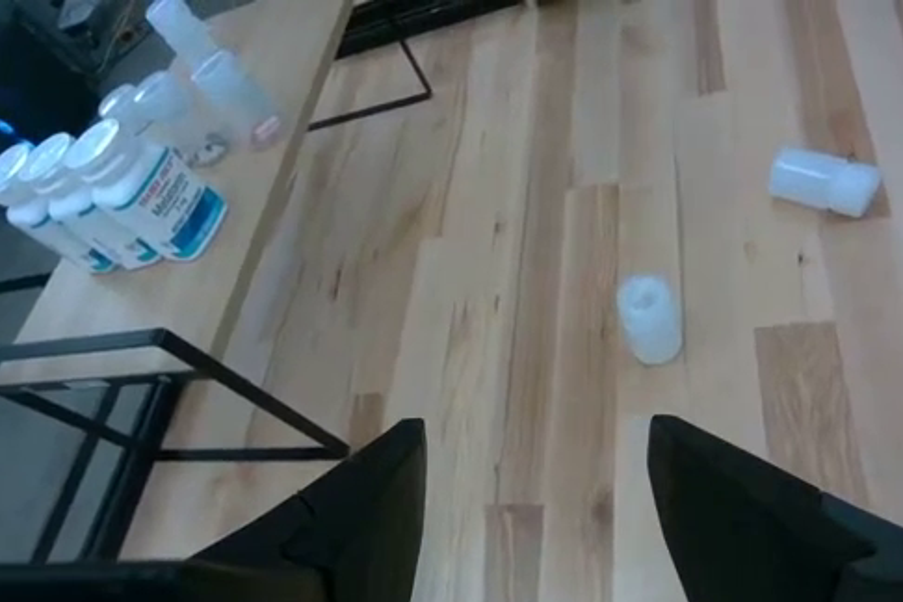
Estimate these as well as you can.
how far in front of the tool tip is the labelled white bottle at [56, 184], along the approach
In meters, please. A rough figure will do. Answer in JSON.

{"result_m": 0.27}

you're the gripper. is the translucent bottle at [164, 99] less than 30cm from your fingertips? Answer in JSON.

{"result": false}

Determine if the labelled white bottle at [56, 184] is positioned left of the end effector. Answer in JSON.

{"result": true}

